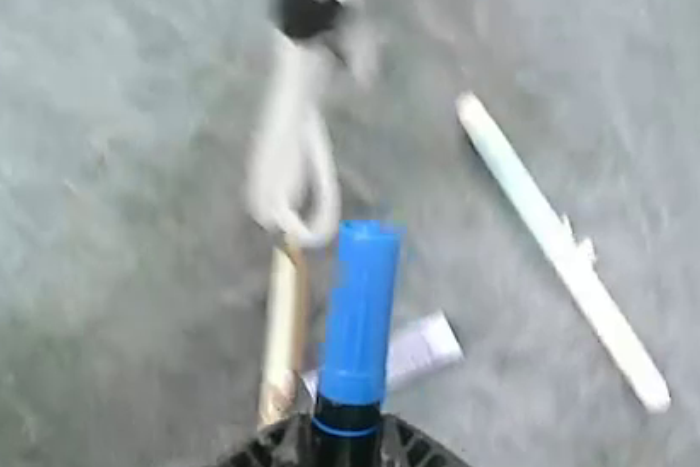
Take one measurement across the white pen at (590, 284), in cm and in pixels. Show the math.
Actual size ≈ 15.8 cm
Endpoints: (467, 94), (669, 405)
Apparent size = √((669 - 467)² + (405 - 94)²) = 371 px
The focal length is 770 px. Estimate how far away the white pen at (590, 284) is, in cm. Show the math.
Distance = focal length · actual size / apparent size = 770 · 15.8 / 371 = 32.8 cm
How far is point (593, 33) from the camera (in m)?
0.352
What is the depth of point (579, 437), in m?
0.317
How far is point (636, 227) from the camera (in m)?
0.337
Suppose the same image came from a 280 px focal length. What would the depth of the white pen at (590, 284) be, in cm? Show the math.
Distance = focal length · actual size / apparent size = 280 · 15.8 / 371 = 11.9 cm
